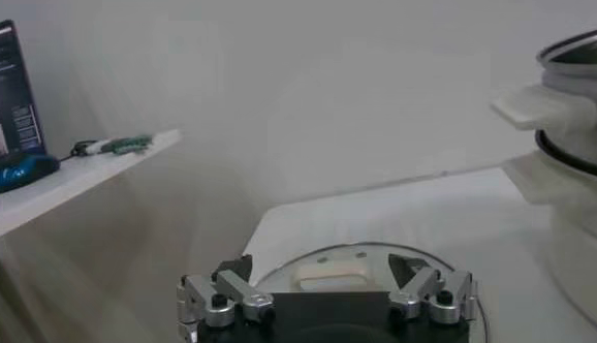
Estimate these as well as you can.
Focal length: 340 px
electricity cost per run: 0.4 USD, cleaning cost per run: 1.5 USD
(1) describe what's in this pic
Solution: A two-jawed gripper faces a round clear lid with a pale handle on a white surface, with white cookware on the right and a shelf holding a screen and a mouse on the left.
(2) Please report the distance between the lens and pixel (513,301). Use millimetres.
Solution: 321 millimetres
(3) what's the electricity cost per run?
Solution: Electricity costs 0.4 USD per run.
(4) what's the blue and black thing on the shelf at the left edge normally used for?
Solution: moving a computer cursor
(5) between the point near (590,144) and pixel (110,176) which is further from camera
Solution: Pixel (110,176)
